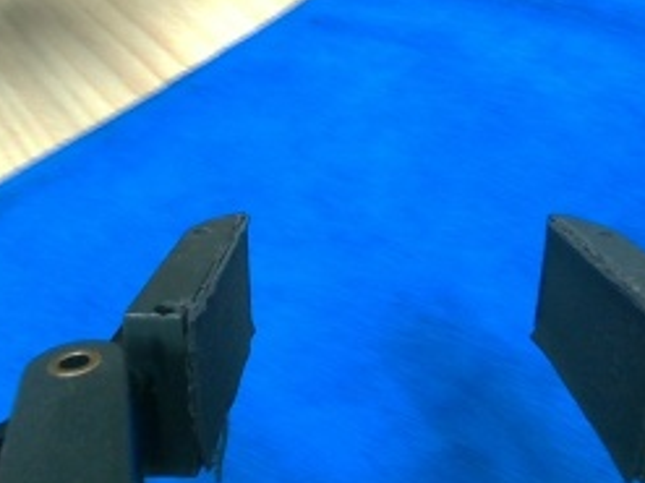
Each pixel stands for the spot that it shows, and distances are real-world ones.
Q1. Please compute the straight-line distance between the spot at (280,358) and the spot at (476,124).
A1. ~10.0 centimeters

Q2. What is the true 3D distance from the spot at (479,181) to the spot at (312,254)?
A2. Approximately 5.7 centimeters.

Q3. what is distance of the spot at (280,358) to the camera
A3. The depth is 15.5 centimeters.

